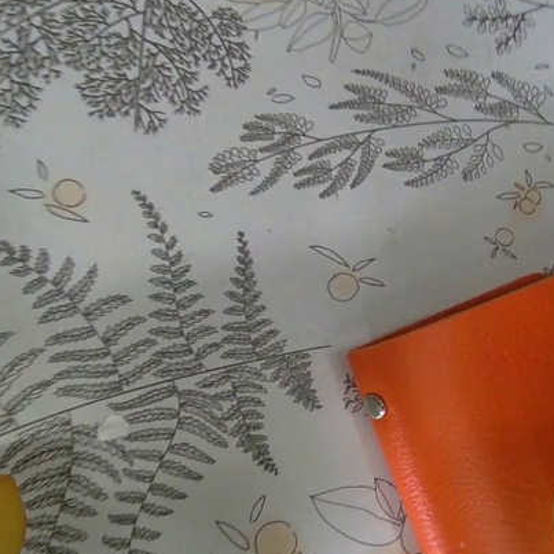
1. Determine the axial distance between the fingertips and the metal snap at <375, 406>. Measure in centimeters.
3.8 cm
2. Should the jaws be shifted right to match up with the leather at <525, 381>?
Yes
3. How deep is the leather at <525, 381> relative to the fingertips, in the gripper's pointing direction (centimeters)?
4.1 cm
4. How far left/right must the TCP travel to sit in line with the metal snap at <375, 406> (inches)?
Right 0.9 in
